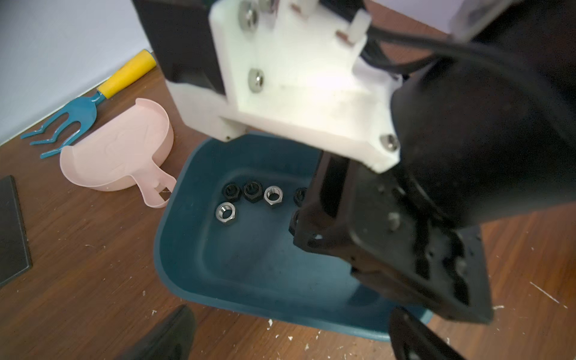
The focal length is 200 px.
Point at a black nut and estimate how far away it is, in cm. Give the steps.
Location: (253, 190)
Edges: (249, 180), (256, 202)
Size in the image = sqrt((256 - 249)^2 + (202 - 180)^2) = 23 px
True size ≈ 2.8 cm
Depth = focal length * true size / size in the image = 200 * 2.8 / 23 = 24.3 cm
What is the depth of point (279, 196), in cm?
25.4
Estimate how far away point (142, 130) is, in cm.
30.6
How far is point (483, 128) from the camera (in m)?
0.05
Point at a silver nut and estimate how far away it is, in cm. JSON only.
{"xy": [225, 206], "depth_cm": 25.1}
